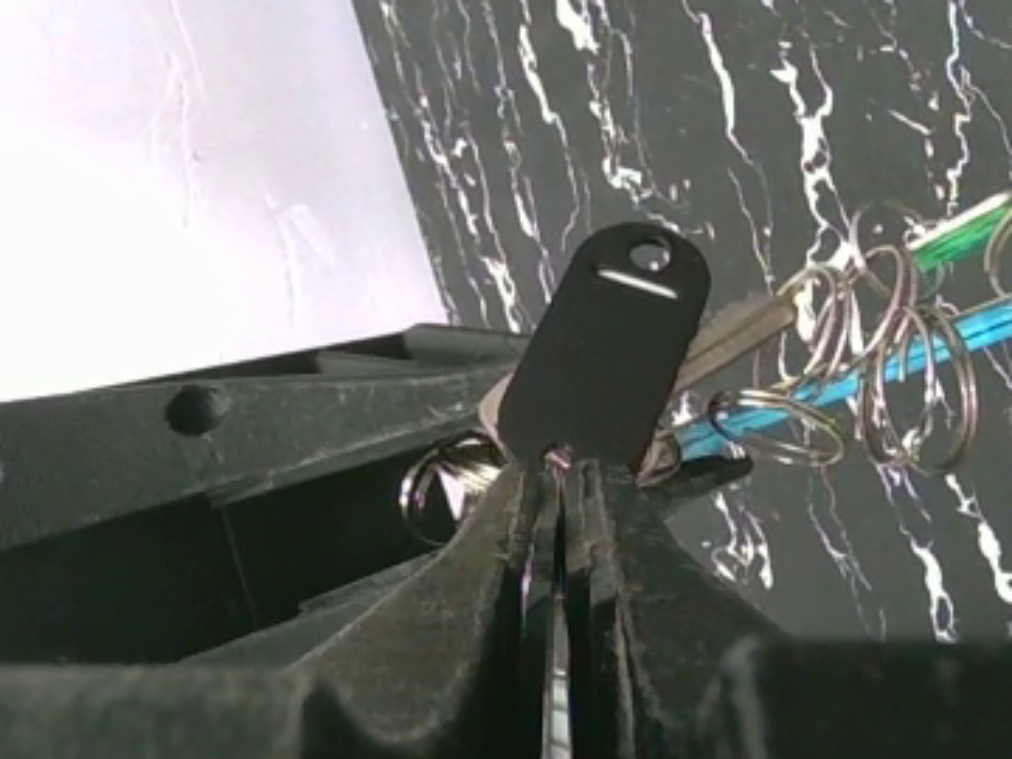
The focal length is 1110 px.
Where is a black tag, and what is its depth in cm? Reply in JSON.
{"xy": [591, 386], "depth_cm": 16.2}
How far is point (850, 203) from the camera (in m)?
0.40
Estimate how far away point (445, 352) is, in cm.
21.8
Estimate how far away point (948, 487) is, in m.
0.40
